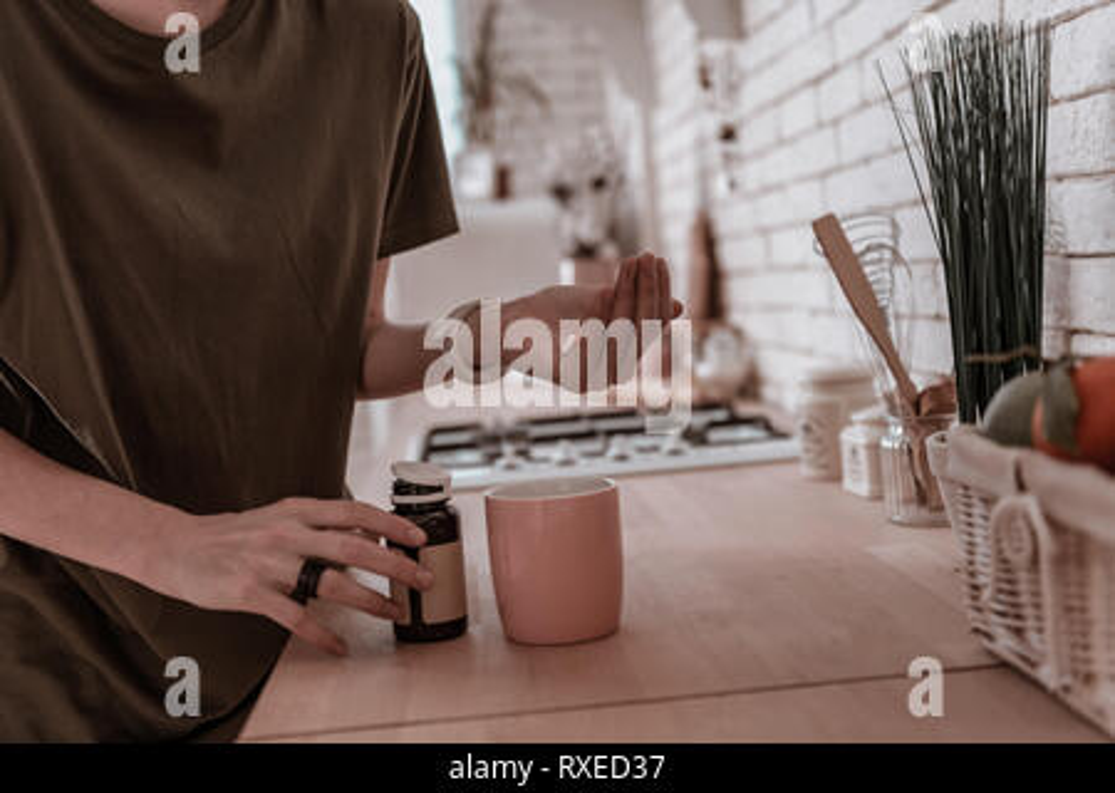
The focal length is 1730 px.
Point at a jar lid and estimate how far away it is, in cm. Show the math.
Pixel: (836, 375)
Endpoints: (801, 377), (870, 372)
Apparent size = √((870 − 801)² + (377 − 372)²) = 69 px
Real size ≈ 6.7 cm
Depth = focal length × real size ÷ apparent size = 1730 × 6.7 ÷ 69 = 168.0 cm
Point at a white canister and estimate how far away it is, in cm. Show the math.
Pixel: (828, 415)
Endpoints: (808, 477), (843, 368)
Apparent size = √((843 − 808)² + (477 − 368)²) = 114 px
Real size ≈ 10.8 cm
Depth = focal length × real size ÷ apparent size = 1730 × 10.8 ÷ 114 = 163.9 cm
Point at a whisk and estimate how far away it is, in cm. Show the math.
Pixel: (885, 286)
Endpoints: (873, 216), (893, 392)
Apparent size = √((893 − 873)² + (392 − 216)²) = 177 px
Real size ≈ 17.0 cm
Depth = focal length × real size ÷ apparent size = 1730 × 17.0 ÷ 177 = 166.2 cm
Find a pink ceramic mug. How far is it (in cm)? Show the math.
Pixel: (556, 558)
Endpoints: (551, 481), (563, 643)
Apparent size = √((563 − 551)² + (643 − 481)²) = 162 px
Real size ≈ 10.9 cm
Depth = focal length × real size ÷ apparent size = 1730 × 10.9 ÷ 162 = 116.4 cm
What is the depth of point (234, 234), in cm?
136.5
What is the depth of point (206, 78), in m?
1.34
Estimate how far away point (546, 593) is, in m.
1.17
